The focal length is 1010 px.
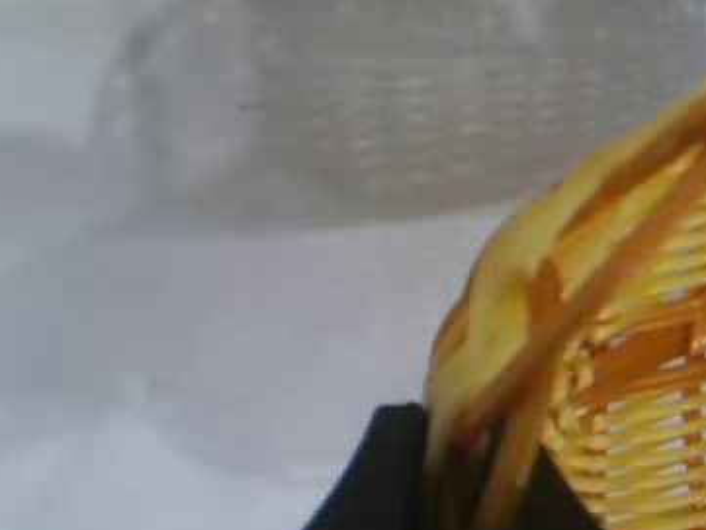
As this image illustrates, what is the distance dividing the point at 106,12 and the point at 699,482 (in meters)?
0.143

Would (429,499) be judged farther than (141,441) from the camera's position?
No

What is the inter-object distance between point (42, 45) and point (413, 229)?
87 mm

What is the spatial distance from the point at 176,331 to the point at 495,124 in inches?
3.40

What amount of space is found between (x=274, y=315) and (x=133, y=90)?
5.5 centimetres

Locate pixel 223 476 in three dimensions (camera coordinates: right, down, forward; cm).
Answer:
(-2.7, 4.5, 22.1)

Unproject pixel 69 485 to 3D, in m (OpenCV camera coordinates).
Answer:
(-0.055, 0.043, 0.205)

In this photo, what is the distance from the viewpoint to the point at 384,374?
0.234m

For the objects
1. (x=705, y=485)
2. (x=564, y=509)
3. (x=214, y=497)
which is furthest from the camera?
(x=214, y=497)

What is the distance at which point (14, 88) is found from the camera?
184mm

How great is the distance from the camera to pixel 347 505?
0.315ft

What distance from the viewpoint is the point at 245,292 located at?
213mm

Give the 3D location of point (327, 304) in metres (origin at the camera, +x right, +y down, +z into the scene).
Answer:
(-0.005, 0.009, 0.223)

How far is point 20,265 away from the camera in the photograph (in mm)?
191

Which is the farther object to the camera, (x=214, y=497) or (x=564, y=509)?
(x=214, y=497)

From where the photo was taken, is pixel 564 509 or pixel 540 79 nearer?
pixel 564 509

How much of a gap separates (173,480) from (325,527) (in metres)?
0.129

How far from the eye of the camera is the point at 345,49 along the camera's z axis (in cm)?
21.2

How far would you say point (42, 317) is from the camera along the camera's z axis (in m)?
0.195

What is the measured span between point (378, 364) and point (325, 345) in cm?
1.5

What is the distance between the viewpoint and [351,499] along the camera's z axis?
3.82 inches

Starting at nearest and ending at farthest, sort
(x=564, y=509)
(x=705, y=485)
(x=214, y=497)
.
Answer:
1. (x=564, y=509)
2. (x=705, y=485)
3. (x=214, y=497)

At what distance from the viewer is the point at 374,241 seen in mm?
226
